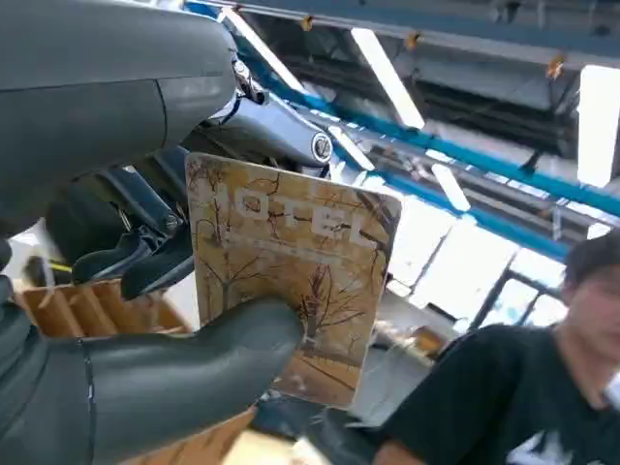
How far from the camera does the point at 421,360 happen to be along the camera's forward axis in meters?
1.819

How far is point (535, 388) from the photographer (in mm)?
630

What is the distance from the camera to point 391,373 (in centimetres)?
183.8

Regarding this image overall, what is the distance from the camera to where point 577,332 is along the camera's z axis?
0.648 m

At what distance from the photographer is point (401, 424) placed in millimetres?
656

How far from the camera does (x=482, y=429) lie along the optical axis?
2.078ft

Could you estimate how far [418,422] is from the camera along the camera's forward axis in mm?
644

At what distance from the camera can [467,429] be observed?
0.627m

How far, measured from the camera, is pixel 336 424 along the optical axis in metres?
1.725
